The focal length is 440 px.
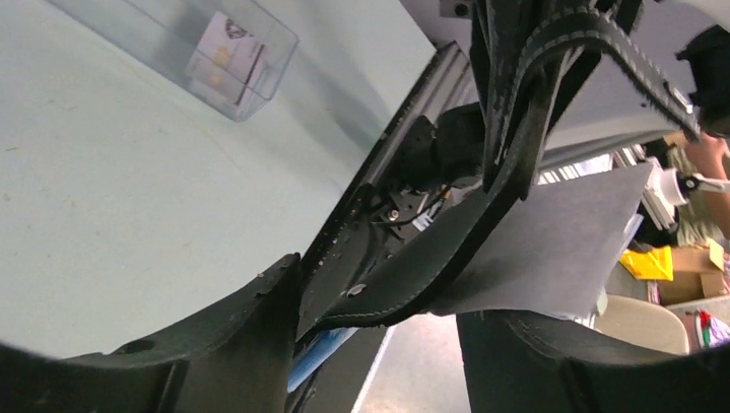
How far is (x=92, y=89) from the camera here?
37.9cm

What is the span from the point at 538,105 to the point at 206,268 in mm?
360

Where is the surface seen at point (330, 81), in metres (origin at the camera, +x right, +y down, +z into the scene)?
(-0.044, -0.160, 0.562)

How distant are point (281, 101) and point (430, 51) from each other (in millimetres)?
334

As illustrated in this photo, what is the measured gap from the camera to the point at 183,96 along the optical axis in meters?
0.430

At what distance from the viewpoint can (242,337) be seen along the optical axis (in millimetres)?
86

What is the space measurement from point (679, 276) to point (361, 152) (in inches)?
145.00

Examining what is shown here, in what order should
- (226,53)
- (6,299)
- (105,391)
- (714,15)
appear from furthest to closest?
(226,53)
(6,299)
(714,15)
(105,391)

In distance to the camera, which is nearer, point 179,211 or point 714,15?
point 714,15

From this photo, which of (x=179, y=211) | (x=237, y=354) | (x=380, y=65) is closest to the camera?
(x=237, y=354)

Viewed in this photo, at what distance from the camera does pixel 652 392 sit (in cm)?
4.4

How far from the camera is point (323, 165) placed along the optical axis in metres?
0.521

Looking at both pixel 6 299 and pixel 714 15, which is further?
pixel 6 299

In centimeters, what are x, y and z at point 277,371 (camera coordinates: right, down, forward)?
(-2.3, 4.3, 11.4)

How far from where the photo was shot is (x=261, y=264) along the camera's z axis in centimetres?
44.1

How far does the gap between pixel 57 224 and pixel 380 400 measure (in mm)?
359

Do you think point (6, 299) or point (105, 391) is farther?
point (6, 299)

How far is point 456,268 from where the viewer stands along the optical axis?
4.28 inches

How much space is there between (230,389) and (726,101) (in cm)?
46.0

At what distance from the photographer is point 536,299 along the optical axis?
9.3 cm

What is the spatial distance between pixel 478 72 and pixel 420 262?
0.095 m

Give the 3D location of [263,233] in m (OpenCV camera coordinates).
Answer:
(-0.103, 0.028, 0.450)

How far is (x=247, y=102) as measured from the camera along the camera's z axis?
451 millimetres
